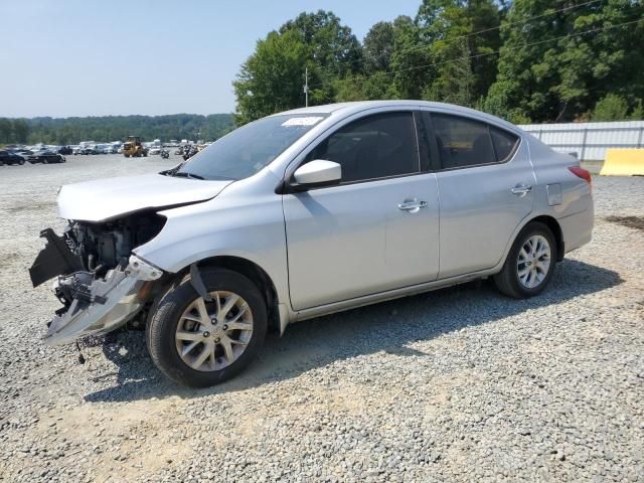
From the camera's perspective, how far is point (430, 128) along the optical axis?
4250mm

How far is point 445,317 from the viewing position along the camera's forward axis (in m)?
4.43

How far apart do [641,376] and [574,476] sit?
4.28 feet

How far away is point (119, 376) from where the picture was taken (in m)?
3.54

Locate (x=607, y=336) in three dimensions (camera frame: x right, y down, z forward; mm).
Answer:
(2251, 750, 3971)

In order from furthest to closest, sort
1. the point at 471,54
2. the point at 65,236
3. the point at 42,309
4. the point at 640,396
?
the point at 471,54 → the point at 42,309 → the point at 65,236 → the point at 640,396

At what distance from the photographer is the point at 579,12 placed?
4019 centimetres

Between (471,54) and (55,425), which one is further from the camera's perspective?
(471,54)

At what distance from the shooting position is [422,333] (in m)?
4.10

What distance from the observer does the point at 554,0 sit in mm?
41500

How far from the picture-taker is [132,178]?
4246 mm

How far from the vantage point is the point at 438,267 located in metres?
4.20

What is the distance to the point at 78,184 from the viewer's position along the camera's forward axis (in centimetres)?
420

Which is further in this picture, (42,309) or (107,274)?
(42,309)

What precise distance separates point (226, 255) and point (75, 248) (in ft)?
4.87

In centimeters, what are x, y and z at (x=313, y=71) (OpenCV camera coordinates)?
(-119, -2367, 7025)

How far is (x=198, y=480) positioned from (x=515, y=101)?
4863 centimetres

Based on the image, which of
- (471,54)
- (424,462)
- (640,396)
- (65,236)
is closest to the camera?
(424,462)

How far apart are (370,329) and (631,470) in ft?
6.89

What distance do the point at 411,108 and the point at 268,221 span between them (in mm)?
1695

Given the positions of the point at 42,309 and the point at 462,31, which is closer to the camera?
the point at 42,309

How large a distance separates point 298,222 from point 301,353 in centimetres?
103

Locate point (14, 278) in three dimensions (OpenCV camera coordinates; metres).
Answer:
(-3.72, 0.44, 6.08)
